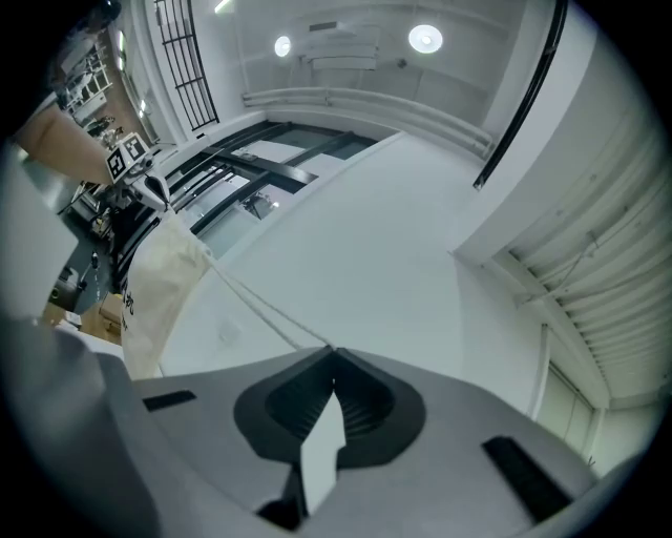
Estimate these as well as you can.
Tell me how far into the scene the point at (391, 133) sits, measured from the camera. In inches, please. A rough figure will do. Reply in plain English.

The distance between the lens and the point at (391, 133) is 90 in.

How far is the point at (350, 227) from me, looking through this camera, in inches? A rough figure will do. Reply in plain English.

From the lens, the point at (350, 227) is about 40 in away.

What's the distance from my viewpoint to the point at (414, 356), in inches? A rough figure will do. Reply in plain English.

The estimated depth of the point at (414, 356) from the camera is 26 in.

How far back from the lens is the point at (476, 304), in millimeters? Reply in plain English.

From the lens, the point at (476, 304) is about 805 mm away.

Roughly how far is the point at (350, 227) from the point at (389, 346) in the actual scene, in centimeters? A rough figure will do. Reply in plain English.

The direct distance between the point at (350, 227) and the point at (389, 346) works out to 73 cm.

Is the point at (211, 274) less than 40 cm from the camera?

no

